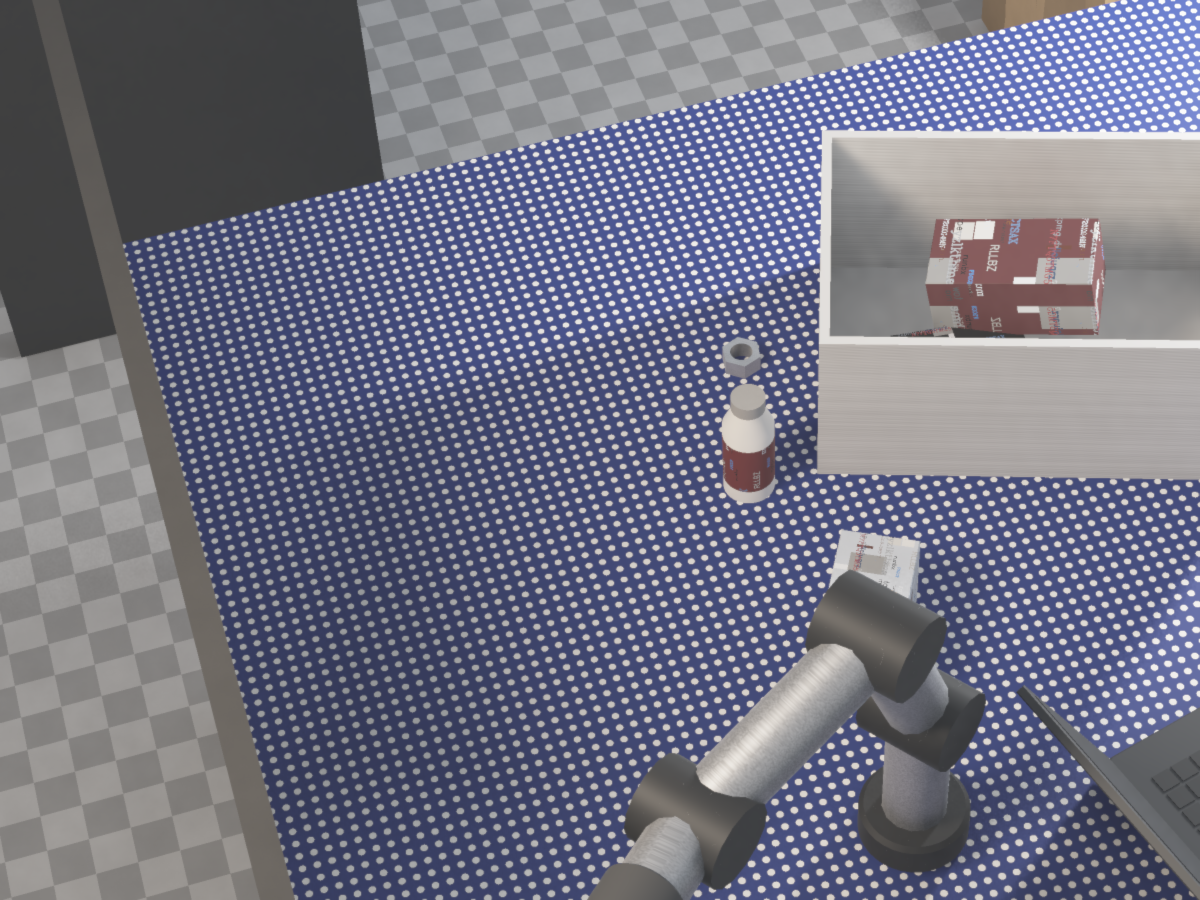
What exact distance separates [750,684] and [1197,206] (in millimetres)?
628

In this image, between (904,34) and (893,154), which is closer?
(893,154)

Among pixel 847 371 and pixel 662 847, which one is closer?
pixel 662 847

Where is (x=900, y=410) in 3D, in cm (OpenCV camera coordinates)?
(25.8, -3.4, 233.6)

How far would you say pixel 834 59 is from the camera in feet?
12.861

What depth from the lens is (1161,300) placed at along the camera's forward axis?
8.258ft

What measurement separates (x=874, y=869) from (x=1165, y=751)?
0.846 feet

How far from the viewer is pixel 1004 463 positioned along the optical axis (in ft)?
7.811

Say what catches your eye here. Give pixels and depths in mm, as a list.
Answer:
- bottle (748, 446): 2331 mm

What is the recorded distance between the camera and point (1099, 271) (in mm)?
2380

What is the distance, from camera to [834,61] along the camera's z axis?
12.851 ft

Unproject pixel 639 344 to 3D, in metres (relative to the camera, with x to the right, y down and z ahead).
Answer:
(0.037, -0.098, 2.519)

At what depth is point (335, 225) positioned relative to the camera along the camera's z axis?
2.640 m

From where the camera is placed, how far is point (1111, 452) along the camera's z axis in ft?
7.745

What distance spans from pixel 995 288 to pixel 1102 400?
138 mm

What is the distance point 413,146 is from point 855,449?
1605 mm

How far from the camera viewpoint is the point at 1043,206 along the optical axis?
248.8cm
